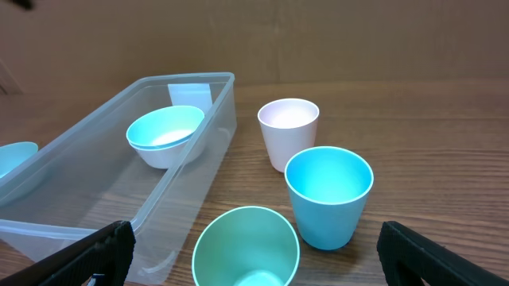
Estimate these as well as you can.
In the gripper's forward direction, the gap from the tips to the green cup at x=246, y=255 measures 0.10 m.
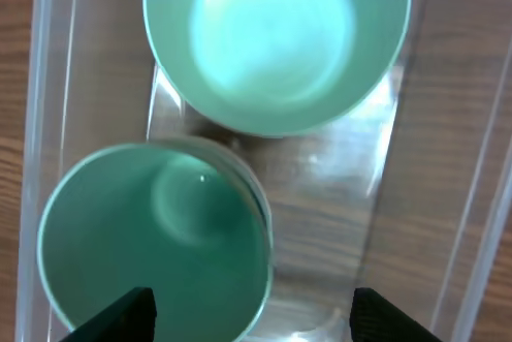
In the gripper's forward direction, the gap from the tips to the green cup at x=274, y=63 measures 0.14 m.
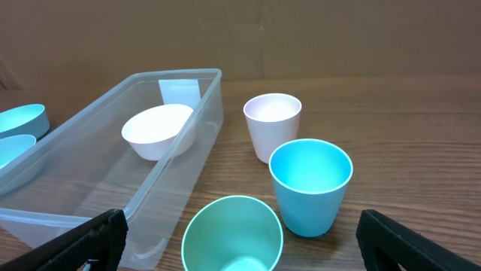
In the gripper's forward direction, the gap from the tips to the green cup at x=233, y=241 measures 0.10 m.
